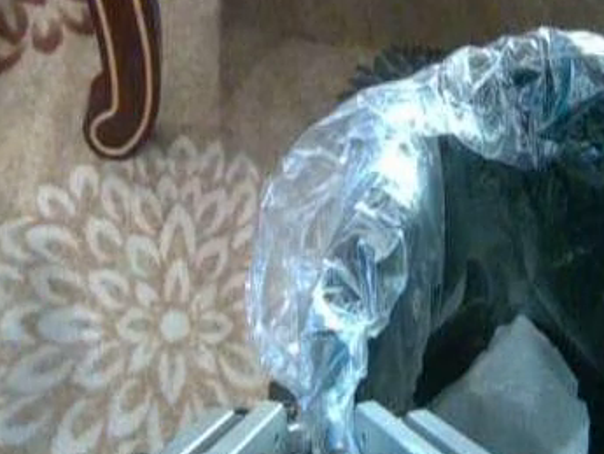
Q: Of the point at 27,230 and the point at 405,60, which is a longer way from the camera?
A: the point at 405,60
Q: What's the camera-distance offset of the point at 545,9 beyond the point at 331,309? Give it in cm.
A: about 94.3 cm
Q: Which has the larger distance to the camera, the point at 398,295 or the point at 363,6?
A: the point at 363,6
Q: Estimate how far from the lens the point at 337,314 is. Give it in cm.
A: about 15.8 cm
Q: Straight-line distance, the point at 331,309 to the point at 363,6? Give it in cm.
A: about 89.3 cm
